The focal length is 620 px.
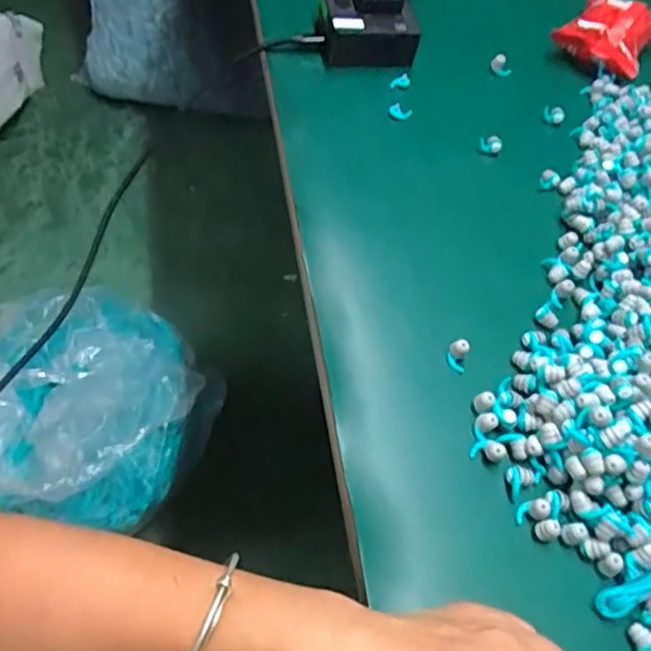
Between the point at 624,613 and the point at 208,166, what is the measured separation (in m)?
1.41

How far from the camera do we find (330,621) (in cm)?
27.4

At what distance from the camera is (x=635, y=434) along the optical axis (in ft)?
1.14

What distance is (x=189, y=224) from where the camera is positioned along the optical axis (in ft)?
5.47

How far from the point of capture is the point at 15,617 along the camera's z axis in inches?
10.41

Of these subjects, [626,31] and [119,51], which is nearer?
[626,31]

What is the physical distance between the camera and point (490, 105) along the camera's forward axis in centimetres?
55.1

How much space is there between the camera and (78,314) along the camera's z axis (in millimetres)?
805

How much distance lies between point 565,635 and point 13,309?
76.0 cm

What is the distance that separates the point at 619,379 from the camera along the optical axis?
37.3 cm

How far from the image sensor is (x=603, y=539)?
1.120 feet

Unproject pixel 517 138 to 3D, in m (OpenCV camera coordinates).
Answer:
(0.162, -0.158, 0.536)

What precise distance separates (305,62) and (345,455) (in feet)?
1.16

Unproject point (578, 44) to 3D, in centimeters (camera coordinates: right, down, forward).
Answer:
(23.0, -25.6, 58.1)

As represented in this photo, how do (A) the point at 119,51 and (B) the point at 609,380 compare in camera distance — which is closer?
(B) the point at 609,380

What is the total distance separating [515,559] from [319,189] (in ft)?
0.92

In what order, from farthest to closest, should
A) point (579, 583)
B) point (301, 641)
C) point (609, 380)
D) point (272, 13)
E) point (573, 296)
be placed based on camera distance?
point (272, 13) > point (573, 296) > point (609, 380) > point (579, 583) > point (301, 641)

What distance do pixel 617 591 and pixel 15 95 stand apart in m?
1.44

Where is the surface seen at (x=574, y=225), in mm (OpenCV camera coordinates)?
(185, -74, 472)

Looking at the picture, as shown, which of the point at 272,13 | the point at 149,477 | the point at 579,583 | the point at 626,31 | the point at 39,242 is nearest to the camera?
the point at 579,583

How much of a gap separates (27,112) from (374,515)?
141.0 centimetres

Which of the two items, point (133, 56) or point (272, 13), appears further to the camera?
point (133, 56)

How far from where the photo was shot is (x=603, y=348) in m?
0.40
